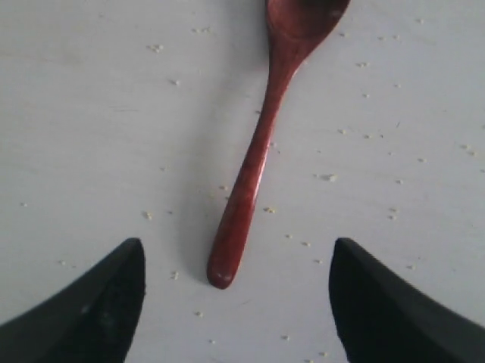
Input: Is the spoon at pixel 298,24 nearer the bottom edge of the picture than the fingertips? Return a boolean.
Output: False
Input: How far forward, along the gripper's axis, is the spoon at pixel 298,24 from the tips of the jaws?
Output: Around 9.8 centimeters
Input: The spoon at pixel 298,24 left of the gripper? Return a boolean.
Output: False
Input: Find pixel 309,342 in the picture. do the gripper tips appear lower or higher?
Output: Higher
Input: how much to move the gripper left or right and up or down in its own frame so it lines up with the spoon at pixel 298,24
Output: 3.1 centimeters to the right, 7.3 centimeters up
